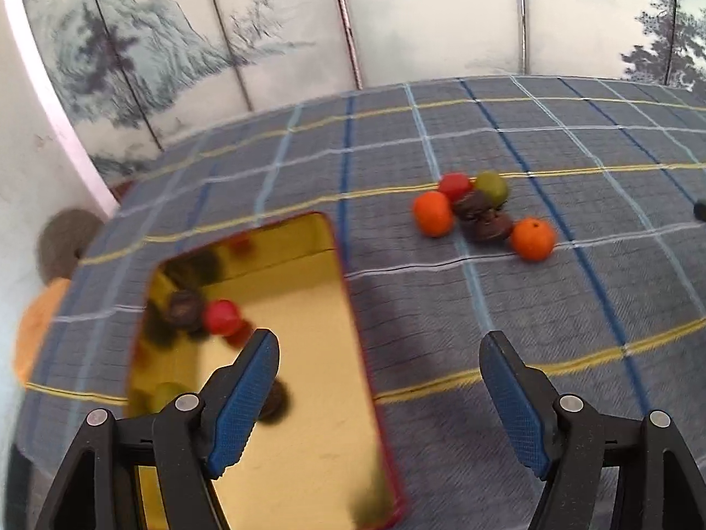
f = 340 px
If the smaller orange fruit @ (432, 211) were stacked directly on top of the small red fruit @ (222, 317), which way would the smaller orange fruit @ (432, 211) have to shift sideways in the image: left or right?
left
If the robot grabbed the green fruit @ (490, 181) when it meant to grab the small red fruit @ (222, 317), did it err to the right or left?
right
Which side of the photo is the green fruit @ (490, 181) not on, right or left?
left
